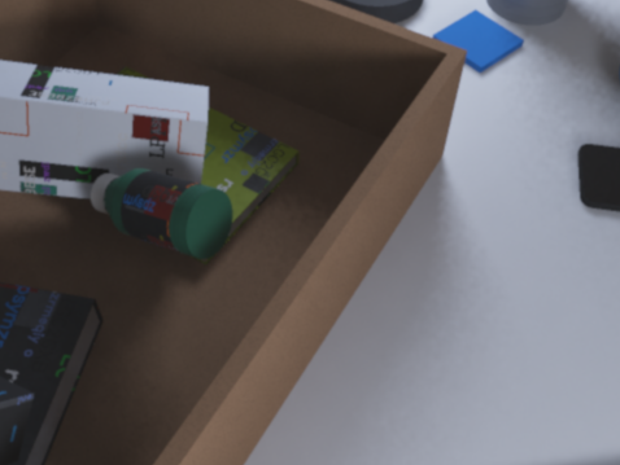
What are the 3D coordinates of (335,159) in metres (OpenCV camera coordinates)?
(0.023, -0.066, 0.713)

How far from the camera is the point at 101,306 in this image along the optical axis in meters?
0.609

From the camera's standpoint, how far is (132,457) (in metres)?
0.532

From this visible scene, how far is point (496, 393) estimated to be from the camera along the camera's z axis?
22.55 inches

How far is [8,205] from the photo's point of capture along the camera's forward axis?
2.202 feet

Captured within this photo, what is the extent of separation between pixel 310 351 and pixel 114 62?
391 millimetres

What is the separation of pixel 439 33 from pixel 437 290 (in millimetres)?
322

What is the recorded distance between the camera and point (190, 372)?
575 mm

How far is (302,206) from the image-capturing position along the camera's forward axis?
67.8cm

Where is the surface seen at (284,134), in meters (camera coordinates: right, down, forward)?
(-0.024, -0.092, 0.732)

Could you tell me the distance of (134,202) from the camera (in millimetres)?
543

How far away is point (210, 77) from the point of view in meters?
0.780

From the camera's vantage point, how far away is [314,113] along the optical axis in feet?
2.463

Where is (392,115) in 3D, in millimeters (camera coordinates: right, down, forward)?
(74, -105, 704)
